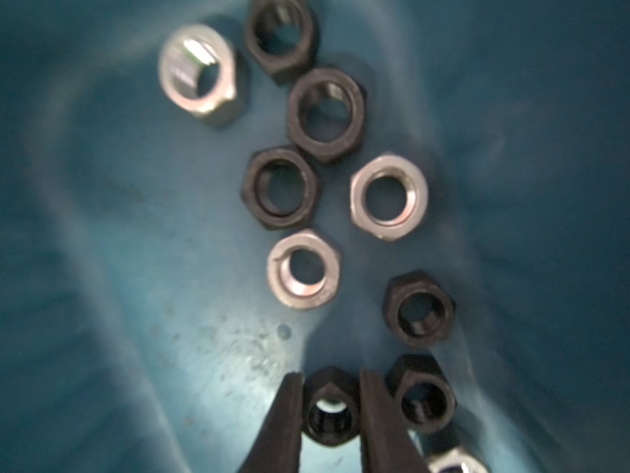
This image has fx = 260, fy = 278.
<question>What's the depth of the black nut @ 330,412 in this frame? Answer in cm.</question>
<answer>9.5</answer>
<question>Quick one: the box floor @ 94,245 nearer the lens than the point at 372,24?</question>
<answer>No</answer>
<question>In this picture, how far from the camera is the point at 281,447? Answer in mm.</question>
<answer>60</answer>
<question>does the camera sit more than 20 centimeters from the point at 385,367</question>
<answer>No</answer>
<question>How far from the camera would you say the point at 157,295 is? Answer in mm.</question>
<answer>109</answer>
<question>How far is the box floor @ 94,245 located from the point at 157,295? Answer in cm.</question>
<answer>3.2</answer>
